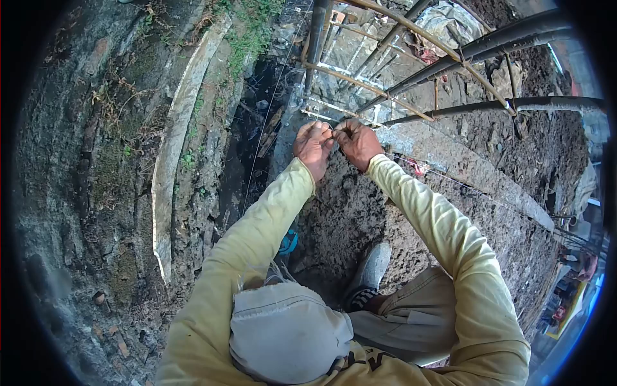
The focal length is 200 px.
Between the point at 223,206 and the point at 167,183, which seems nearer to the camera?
the point at 167,183

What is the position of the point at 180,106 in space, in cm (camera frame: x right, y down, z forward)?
(-45.5, -27.6, 52.3)

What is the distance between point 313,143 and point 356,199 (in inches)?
9.51

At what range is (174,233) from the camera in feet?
2.19

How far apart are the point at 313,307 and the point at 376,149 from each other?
0.963 feet

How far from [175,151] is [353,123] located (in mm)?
606

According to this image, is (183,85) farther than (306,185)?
Yes

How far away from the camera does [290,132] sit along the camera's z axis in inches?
20.48

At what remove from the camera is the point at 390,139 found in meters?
0.57

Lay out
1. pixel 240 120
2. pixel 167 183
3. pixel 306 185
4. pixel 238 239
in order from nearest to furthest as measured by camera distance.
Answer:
pixel 238 239 → pixel 306 185 → pixel 167 183 → pixel 240 120

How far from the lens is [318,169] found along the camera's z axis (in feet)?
1.30

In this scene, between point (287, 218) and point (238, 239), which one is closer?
point (238, 239)

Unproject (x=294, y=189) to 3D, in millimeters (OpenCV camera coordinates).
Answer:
(-34, 4, 356)

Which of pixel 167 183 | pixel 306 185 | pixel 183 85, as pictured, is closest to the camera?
pixel 306 185

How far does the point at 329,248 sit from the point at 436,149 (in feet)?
1.63

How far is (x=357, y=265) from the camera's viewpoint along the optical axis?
56.4 cm

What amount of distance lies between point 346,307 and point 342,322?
1.284 feet

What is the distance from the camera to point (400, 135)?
0.57m

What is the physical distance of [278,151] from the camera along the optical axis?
1.699ft

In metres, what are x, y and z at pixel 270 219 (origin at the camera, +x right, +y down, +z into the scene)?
(-0.071, 0.052, 0.322)

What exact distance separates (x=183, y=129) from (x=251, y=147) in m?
0.51

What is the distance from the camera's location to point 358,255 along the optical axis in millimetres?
574

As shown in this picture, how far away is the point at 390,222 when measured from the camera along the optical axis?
0.57 metres
